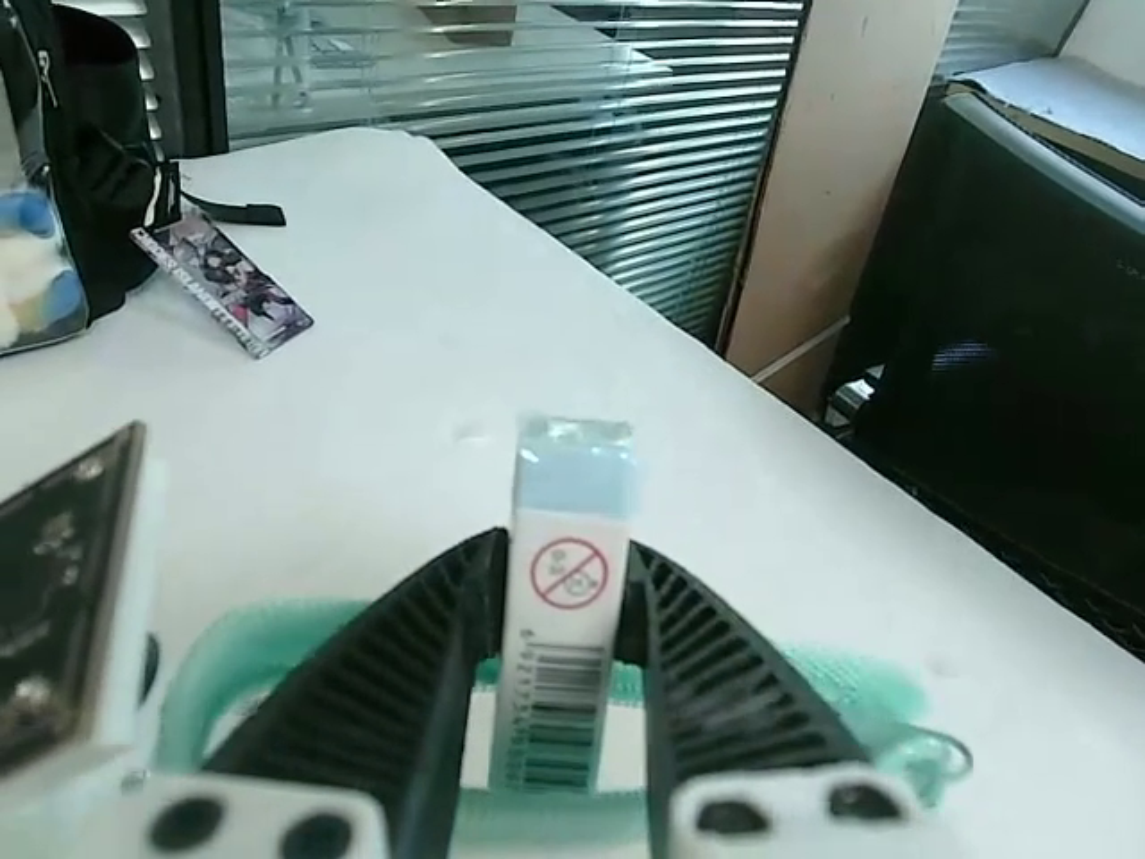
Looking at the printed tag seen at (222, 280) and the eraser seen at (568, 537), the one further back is the printed tag.
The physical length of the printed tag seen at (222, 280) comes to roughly 8.9 cm.
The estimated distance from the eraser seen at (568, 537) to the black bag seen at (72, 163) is 39.3 cm.
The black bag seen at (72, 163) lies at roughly 38.9 cm from the camera.
